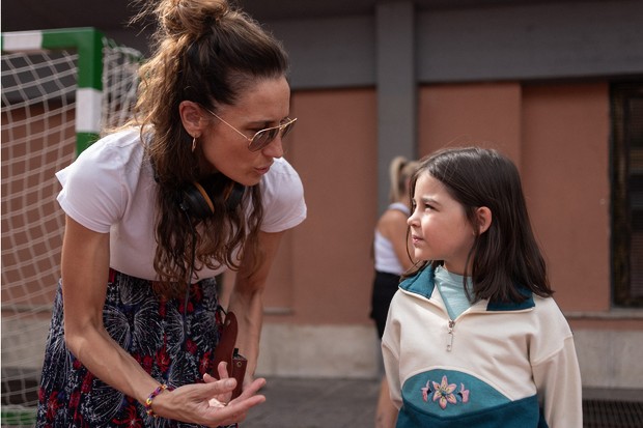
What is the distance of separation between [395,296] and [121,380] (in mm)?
798

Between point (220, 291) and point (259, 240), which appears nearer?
point (259, 240)

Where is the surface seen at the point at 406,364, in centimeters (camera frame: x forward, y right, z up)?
(215, 22, -39)

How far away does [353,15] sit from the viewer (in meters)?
7.12

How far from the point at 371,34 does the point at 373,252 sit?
8.93 ft

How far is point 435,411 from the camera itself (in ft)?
6.67

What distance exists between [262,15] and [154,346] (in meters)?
5.58

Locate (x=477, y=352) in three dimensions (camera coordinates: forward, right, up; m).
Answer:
(2.05, 0.39, -0.35)

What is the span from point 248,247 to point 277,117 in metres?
0.47

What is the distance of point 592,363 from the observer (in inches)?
265

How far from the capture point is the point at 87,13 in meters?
7.59

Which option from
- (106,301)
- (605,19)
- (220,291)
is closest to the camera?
(106,301)

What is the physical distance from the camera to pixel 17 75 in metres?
7.05

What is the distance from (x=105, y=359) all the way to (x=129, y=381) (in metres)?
0.08

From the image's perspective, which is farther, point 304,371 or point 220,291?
point 304,371

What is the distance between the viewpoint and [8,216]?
6848mm

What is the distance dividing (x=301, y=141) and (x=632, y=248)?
2948mm

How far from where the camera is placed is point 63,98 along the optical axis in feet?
23.6

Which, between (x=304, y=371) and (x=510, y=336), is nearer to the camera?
(x=510, y=336)

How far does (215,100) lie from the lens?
6.05 feet

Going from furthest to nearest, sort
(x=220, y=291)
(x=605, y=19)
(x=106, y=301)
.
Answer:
(x=605, y=19)
(x=220, y=291)
(x=106, y=301)

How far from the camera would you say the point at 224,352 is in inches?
82.5

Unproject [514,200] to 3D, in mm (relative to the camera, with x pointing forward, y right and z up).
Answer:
(2197, 515, 36)
